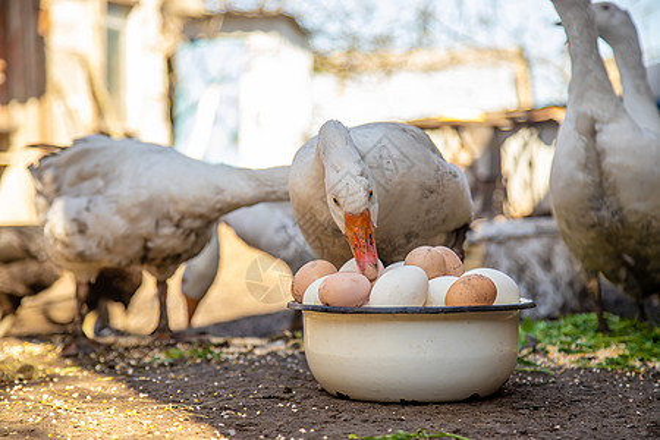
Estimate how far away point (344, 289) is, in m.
2.650
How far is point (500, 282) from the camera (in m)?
2.766
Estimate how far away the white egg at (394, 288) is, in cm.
262.7
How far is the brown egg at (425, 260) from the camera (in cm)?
289.1
